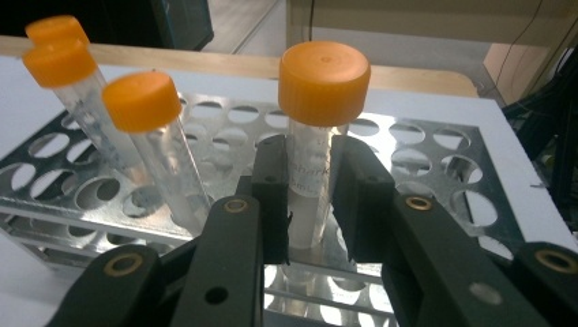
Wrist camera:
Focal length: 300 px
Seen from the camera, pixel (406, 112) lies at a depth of 308 millimetres.
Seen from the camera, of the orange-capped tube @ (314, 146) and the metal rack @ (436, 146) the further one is the metal rack.
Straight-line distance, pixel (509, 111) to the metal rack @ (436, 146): 1306 millimetres.
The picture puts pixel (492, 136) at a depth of 277 millimetres.
